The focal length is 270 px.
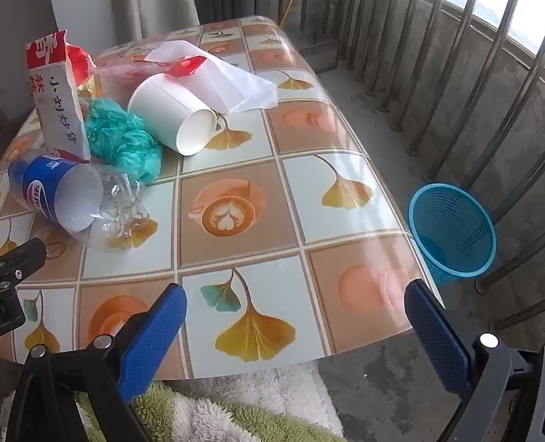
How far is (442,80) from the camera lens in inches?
26.41

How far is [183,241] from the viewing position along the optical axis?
20.8 cm

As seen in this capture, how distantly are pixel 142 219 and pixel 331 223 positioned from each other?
0.540 feet

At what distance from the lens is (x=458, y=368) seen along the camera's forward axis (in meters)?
0.054

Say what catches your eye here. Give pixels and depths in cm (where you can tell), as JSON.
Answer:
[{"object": "snack bag", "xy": [58, 97]}, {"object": "cup", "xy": [174, 119], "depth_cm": 23.1}, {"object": "white tissue", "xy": [231, 84], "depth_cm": 28.2}, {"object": "blue mesh waste basket", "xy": [454, 228]}, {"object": "green bag", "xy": [121, 140], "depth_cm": 21.3}, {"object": "metal railing", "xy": [522, 98]}]

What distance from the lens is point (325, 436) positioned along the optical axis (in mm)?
176

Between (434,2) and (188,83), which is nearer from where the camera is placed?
(188,83)

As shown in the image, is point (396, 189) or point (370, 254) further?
point (396, 189)

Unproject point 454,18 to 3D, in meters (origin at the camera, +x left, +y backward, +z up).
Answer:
(-0.620, -0.565, 0.710)

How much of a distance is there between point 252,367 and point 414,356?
0.591 meters

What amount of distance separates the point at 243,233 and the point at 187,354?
3.98 inches

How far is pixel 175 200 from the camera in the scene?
0.759 ft

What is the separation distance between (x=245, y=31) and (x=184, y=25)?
52.9 centimetres

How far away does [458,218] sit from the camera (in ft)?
2.006

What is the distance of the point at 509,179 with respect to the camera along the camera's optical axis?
596 mm

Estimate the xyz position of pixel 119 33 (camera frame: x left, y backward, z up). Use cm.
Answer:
(61.7, -72.6, 71.1)

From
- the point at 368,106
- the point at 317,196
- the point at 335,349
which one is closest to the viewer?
the point at 335,349

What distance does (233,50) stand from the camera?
1.396ft
